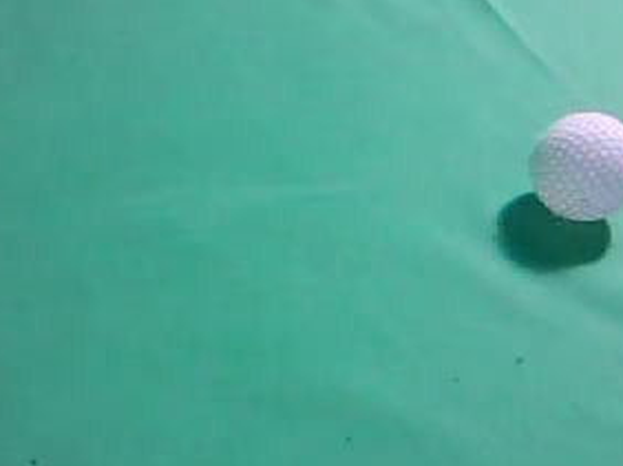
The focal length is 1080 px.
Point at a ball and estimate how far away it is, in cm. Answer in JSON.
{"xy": [586, 164], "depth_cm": 38.5}
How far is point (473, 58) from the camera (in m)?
0.497
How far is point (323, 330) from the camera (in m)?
0.354
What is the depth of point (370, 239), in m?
0.392
